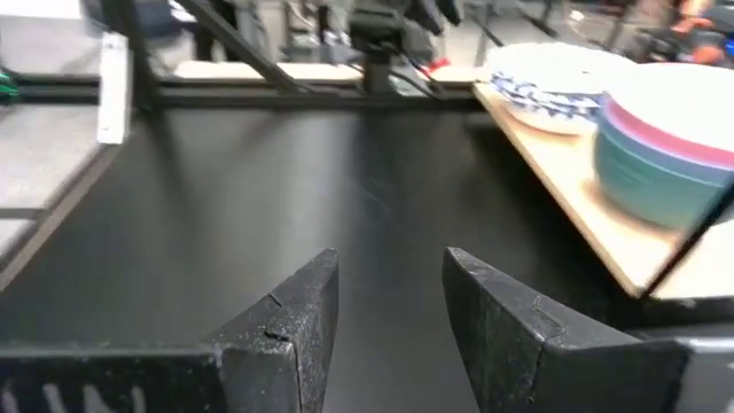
[request] How far is it, along the gripper's heading, from the fingertips to the blue bowl near <663, 196>? Give it in inches. Reply in plain English.
[reply] Along the tool axis, the blue bowl near <663, 196> sits beyond the tool tip by 7.0 inches.
[request] From the wrist camera, does the blue bowl near <663, 196> show up left or right of the gripper? Reply in plain English.
[reply] With respect to the fingers, the blue bowl near <663, 196> is located on the right.
